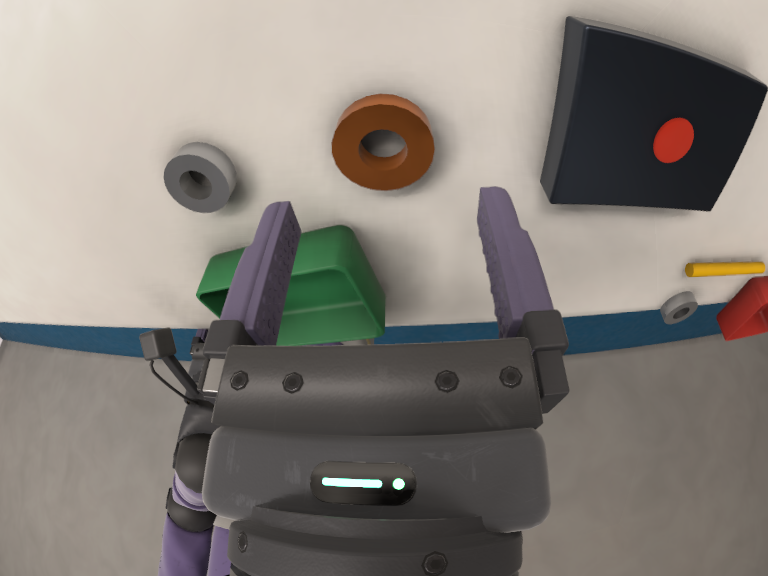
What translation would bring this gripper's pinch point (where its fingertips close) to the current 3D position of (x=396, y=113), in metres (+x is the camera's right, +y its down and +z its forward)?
(0.005, -0.042, 0.004)

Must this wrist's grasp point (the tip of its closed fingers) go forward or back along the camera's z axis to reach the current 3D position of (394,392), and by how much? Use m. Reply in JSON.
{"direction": "back", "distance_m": 0.061}

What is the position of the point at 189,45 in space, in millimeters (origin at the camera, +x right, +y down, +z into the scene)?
(-85, -106, 109)

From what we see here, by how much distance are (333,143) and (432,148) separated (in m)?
0.044

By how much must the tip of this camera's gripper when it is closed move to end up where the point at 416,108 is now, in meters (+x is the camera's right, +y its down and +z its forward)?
(0.014, -0.048, 0.009)

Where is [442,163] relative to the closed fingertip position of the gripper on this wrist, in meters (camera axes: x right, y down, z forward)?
(0.029, -0.032, 0.037)

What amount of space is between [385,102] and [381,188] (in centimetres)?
4.4

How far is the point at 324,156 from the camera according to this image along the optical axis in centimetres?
16.2

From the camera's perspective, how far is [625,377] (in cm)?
187.3

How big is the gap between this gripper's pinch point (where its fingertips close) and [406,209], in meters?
0.065

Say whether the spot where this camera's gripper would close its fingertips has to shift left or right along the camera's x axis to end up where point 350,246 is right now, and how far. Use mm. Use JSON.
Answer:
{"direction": "left", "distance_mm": 19}

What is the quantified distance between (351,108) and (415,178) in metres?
0.045

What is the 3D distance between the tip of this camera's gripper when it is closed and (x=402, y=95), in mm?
55

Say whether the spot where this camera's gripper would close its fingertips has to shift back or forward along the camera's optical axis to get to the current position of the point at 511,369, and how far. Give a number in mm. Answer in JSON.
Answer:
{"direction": "back", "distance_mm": 62}

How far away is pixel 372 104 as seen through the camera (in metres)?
0.129

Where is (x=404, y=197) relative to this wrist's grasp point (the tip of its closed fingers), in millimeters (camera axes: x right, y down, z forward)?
(11, -19, 55)

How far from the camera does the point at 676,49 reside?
8.0cm

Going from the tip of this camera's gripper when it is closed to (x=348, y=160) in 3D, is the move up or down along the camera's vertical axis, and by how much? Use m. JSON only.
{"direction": "up", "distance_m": 0.028}

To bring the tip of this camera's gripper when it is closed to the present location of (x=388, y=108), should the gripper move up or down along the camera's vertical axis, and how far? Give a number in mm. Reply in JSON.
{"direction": "up", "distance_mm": 44}

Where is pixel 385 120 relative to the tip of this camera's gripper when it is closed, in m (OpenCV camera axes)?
(0.000, -0.040, 0.007)
